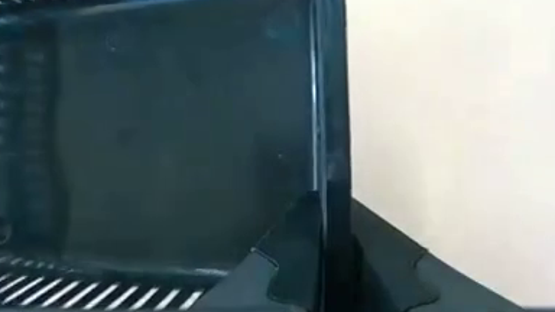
**Estimate how far the spot at pixel (6, 107) lies from the spot at pixel (65, 285) in the physical scene. Report lengths in m. Reply in plain English.**
Best guess: 0.093m.

**what depth is the spot at pixel (119, 176) at
Report lengths in m. Reply in plain English.**
0.215m from the camera.

**Tell which is farther away: the spot at pixel (523, 224) or the spot at pixel (65, 285). Reply in plain English.**
That's the spot at pixel (523, 224).

**what's the real distance the spot at pixel (119, 176) to the spot at pixel (10, 172)
Report lengths in m. Reply in plain English.**
Straight line: 0.063m.

**How far off is the spot at pixel (528, 29) from whoever took this picture, in m? Reply in plain English.**
It's 0.258m away.

**What's the depth to the spot at pixel (130, 240), in m? Reply in plain English.**
0.214m.

**Can you measure the spot at pixel (130, 240) to the spot at pixel (523, 224), in m? Reply in plain English.**
About 0.196m.

